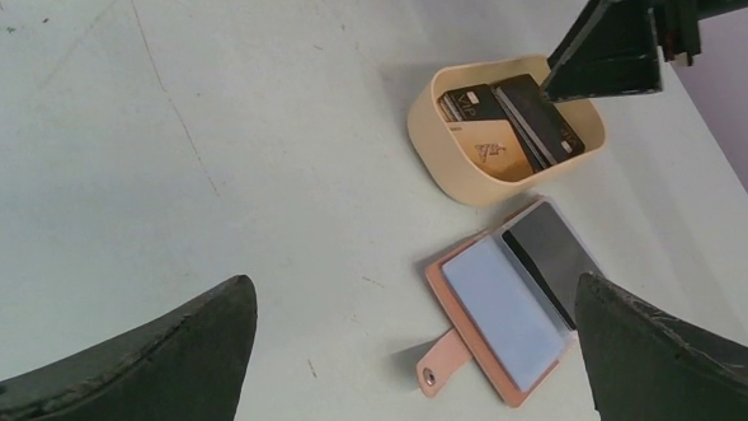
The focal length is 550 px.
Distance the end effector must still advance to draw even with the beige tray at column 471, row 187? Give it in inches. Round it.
7 in

